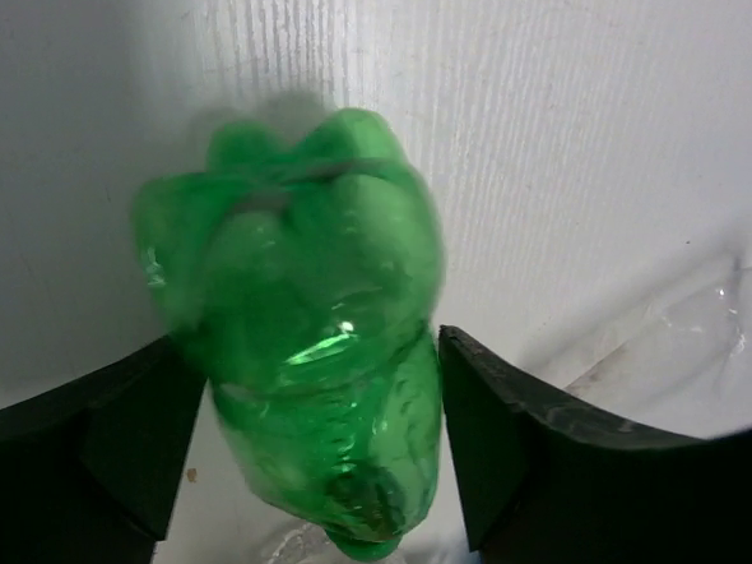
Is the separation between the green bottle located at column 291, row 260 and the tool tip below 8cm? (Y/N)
Y.

